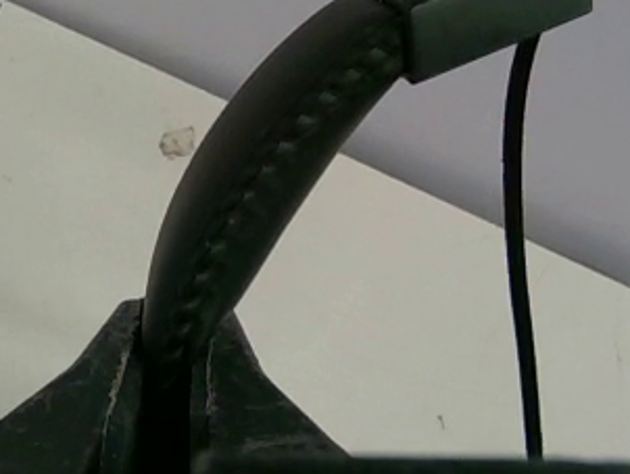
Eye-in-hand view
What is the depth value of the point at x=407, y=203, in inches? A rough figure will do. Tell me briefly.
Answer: The estimated depth of the point at x=407, y=203 from the camera is 25 in.
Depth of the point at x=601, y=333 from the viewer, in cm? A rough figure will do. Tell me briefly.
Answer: The depth of the point at x=601, y=333 is 68 cm.
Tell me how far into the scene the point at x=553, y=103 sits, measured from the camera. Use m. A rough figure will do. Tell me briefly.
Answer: The estimated depth of the point at x=553, y=103 from the camera is 0.56 m.
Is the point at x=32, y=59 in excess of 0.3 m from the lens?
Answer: yes
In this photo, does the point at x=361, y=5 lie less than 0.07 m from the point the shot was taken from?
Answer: no
